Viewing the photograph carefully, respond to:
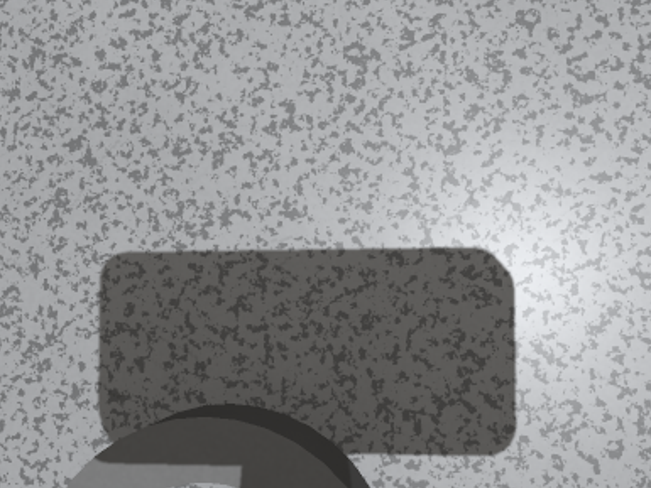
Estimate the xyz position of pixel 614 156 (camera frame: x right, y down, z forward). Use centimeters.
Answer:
(4.3, -1.3, 15.4)

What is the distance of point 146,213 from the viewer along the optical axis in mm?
159

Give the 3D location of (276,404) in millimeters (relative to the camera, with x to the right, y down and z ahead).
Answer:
(-8, 25, 155)

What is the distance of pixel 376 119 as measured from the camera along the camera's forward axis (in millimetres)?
157

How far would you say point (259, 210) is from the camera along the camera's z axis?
158mm

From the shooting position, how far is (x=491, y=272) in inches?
6.06

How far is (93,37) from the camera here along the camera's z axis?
16.2 cm

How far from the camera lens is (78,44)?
0.530 feet

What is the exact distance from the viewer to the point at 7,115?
6.38 inches

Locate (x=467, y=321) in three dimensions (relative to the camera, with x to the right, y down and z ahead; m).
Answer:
(0.021, 0.012, 0.154)

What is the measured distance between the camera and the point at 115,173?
16.0cm

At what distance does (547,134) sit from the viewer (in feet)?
0.507
